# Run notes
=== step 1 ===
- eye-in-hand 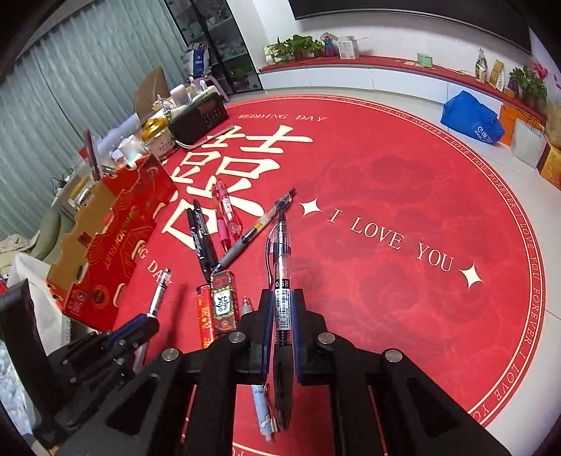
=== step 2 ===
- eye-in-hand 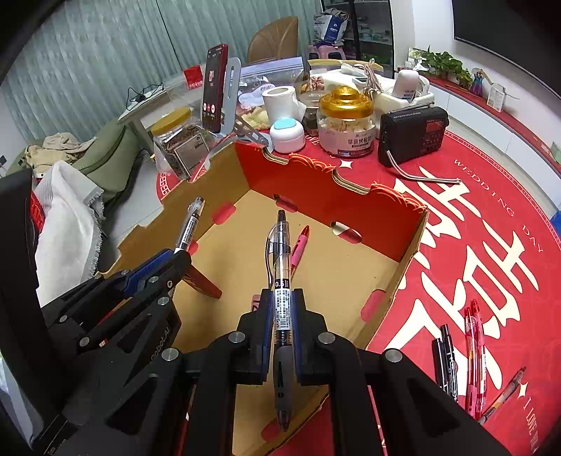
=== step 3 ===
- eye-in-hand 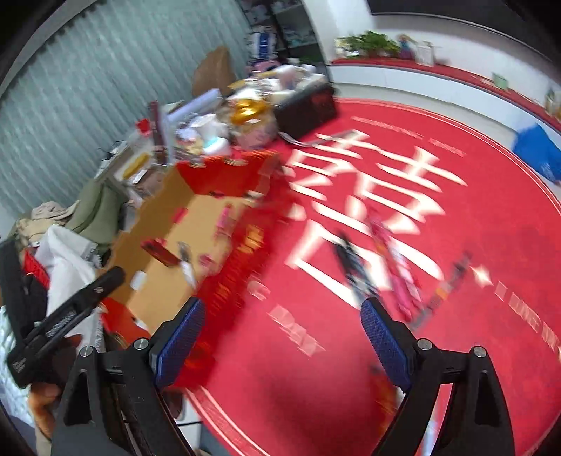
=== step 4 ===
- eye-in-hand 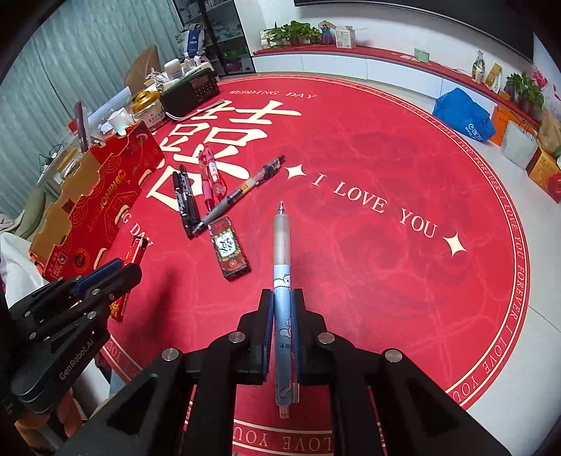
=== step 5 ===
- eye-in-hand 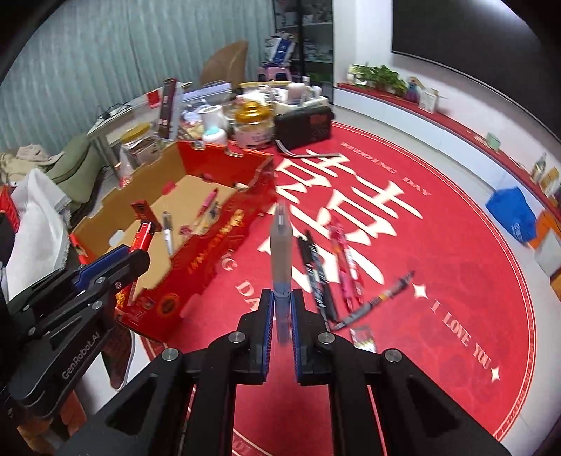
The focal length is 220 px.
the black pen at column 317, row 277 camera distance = 10.5 inches
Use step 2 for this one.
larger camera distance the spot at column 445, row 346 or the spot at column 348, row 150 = the spot at column 348, row 150
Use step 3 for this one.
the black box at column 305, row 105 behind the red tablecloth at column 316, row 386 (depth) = 7.9 inches
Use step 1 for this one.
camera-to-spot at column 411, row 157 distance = 9.9 inches
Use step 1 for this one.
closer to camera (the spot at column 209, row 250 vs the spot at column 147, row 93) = the spot at column 209, row 250
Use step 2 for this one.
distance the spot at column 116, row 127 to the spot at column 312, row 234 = 74.4 inches
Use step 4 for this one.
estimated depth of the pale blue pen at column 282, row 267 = 5.0 inches
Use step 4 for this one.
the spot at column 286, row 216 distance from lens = 5.6 inches
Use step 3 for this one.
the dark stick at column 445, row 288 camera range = 6.8 inches
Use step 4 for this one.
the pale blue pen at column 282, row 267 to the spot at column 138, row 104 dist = 22.7 inches
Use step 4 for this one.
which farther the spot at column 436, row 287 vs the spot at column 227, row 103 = the spot at column 227, row 103
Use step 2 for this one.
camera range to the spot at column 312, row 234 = 10.3 inches
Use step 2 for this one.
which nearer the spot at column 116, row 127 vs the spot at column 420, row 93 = the spot at column 420, row 93
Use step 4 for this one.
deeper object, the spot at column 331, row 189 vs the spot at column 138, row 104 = the spot at column 138, row 104
